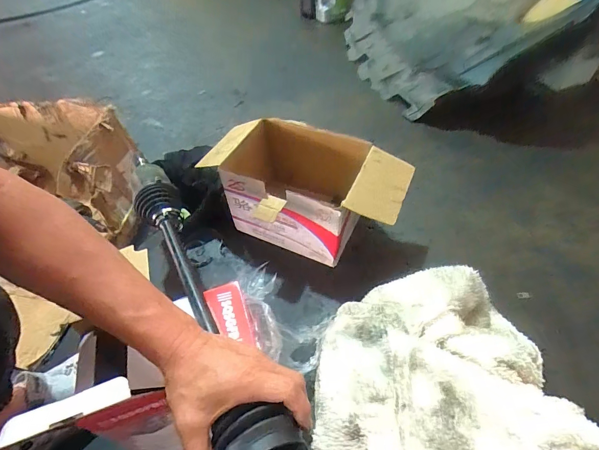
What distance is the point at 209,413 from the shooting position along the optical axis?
1.010ft

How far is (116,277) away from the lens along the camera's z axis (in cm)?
33.5

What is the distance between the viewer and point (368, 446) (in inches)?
14.64

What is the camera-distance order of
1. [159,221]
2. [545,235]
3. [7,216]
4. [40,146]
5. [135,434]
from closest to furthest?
[7,216], [135,434], [159,221], [545,235], [40,146]

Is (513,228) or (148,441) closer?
(148,441)

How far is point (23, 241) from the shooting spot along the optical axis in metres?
0.301

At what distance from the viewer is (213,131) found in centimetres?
118.0

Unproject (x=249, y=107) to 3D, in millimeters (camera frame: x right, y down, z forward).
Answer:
(-188, -443, 1246)

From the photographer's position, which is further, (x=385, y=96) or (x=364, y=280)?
(x=385, y=96)

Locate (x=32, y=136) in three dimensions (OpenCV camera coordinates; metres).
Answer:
(-0.751, -0.248, 0.929)

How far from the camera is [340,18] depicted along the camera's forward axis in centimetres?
154.4

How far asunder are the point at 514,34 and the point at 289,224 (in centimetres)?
95.5

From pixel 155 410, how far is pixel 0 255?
253mm

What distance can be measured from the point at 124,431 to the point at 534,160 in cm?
103.0

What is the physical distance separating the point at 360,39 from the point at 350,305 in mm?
1258

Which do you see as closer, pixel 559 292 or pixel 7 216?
pixel 7 216

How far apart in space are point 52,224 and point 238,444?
0.268 metres

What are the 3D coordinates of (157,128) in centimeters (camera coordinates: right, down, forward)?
(-50.5, -34.4, 117.0)

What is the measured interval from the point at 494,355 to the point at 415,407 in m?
0.121

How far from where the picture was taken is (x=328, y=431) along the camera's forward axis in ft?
1.327

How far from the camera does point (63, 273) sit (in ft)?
1.031

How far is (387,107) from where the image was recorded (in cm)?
113.3

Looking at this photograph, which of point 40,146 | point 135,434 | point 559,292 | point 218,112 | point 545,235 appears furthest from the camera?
point 218,112
